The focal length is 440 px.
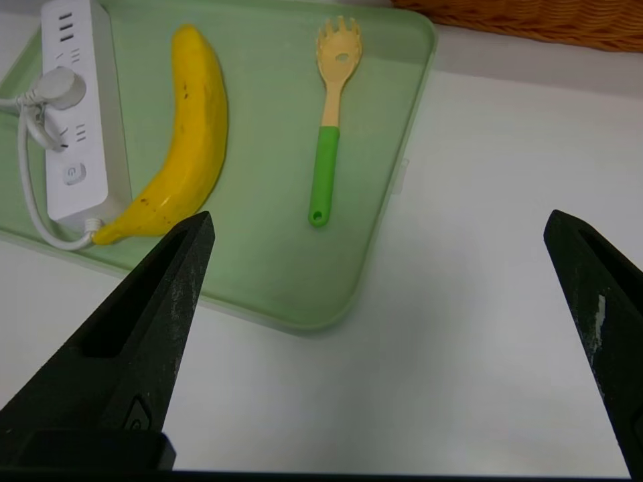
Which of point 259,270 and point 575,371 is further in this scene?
point 259,270

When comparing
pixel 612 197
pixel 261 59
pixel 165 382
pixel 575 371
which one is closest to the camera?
pixel 165 382

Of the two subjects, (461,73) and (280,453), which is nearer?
(280,453)

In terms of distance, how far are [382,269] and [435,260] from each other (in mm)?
35

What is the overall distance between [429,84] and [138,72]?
25.5 cm

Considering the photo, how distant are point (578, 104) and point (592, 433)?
0.715 feet

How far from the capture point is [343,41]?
0.347 metres

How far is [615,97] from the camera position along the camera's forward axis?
29.8cm

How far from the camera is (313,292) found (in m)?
0.289

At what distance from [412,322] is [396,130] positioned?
0.141m

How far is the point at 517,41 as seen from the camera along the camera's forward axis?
331 millimetres

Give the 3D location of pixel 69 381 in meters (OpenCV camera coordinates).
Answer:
(-0.039, 0.022, 0.068)

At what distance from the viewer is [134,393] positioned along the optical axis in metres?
0.074

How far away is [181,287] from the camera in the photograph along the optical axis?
96 millimetres

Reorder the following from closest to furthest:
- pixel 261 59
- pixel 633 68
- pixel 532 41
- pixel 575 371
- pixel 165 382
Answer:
pixel 165 382 < pixel 575 371 < pixel 633 68 < pixel 532 41 < pixel 261 59

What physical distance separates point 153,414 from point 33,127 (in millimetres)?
301

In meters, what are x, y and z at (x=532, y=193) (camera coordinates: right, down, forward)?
(0.141, -0.032, 0.284)

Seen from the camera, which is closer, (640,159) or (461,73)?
(640,159)

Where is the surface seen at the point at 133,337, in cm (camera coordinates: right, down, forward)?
(-3.3, 1.7, 7.7)

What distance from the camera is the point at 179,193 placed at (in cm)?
30.2

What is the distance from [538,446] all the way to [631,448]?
0.185 metres

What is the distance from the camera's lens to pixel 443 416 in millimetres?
248
